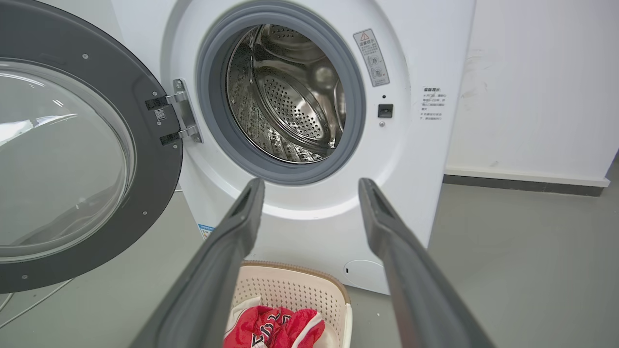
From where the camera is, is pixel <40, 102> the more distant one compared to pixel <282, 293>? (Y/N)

N

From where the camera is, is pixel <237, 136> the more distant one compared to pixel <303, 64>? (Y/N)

N

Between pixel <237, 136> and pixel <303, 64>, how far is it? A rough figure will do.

roughly 36 centimeters

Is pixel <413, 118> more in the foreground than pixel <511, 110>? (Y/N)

Y

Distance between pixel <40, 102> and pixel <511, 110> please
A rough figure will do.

roughly 121 centimeters

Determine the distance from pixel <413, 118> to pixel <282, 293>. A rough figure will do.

roughly 49 centimeters

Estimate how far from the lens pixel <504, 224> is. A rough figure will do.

roughly 79 centimeters

